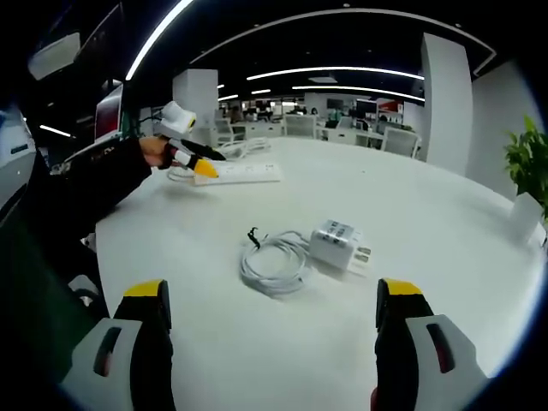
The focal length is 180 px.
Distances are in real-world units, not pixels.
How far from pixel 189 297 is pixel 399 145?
7.149ft

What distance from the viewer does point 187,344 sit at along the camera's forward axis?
0.316 ft

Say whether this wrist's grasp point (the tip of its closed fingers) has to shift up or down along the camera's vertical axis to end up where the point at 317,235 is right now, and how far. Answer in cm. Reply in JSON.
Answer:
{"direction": "up", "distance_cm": 2.4}

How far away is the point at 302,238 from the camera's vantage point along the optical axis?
21.5 centimetres

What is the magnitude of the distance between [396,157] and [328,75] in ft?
15.34

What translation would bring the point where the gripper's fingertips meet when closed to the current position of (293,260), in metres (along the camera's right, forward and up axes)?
(0.011, 0.065, -0.006)

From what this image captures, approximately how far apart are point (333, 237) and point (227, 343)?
0.446 feet

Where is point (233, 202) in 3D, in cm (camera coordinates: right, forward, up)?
(-7.4, 33.3, 0.5)

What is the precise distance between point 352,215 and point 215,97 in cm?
509.8

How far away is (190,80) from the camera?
11.634ft

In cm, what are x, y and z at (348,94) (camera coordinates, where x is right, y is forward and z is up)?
(216.2, 414.3, 315.1)

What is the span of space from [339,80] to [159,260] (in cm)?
544.7

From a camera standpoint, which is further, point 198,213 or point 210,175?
point 210,175

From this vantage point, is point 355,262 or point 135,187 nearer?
point 355,262

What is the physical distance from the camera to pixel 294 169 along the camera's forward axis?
0.52m

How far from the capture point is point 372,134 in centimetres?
202.1

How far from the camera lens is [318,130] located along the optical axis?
2318 millimetres

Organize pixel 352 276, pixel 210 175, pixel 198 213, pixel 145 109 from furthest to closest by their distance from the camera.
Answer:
pixel 145 109, pixel 210 175, pixel 198 213, pixel 352 276

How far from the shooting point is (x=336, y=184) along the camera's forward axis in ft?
1.35

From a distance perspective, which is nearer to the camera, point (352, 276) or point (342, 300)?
point (342, 300)

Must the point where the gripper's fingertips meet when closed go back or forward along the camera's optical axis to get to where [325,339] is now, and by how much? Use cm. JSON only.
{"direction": "back", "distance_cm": 2.1}

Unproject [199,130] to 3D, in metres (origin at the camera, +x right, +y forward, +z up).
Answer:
(-1.874, 4.109, 1.912)

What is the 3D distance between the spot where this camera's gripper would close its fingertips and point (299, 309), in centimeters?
3.7

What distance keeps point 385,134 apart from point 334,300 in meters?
2.05

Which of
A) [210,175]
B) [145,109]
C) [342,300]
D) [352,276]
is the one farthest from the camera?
[145,109]

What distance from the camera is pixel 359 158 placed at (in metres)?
0.64

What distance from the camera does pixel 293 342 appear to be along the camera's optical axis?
108mm
